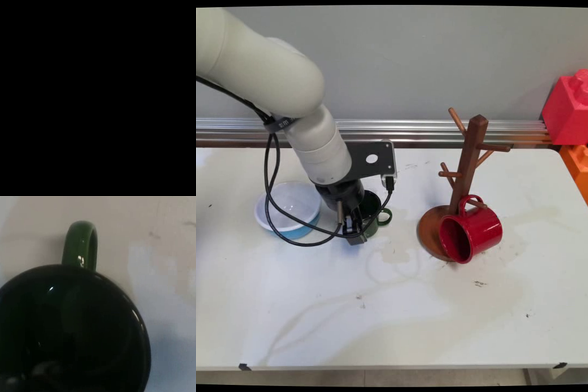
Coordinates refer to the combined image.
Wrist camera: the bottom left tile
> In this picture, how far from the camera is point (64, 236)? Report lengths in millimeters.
244 mm
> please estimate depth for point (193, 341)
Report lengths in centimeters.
24.3 cm
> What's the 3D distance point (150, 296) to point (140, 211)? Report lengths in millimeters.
56 mm
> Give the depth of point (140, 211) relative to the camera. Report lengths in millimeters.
236 mm
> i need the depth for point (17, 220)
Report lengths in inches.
9.7 in
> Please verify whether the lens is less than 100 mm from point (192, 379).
nope
